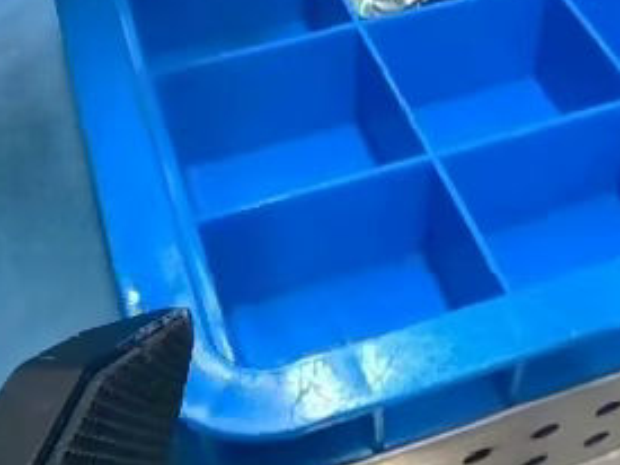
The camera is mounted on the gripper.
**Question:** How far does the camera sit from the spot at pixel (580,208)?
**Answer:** 0.234 m

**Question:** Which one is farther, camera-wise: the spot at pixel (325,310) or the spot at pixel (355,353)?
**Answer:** the spot at pixel (325,310)

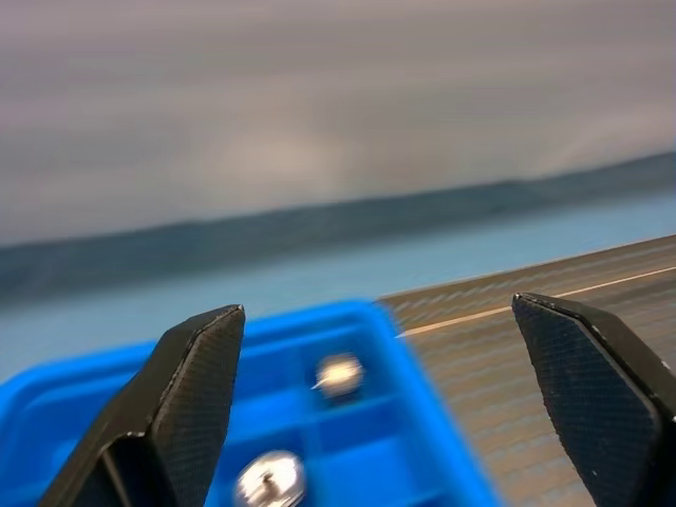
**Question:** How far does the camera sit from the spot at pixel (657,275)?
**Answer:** 0.370 m

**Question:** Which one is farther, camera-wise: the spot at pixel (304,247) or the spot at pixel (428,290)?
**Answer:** the spot at pixel (304,247)

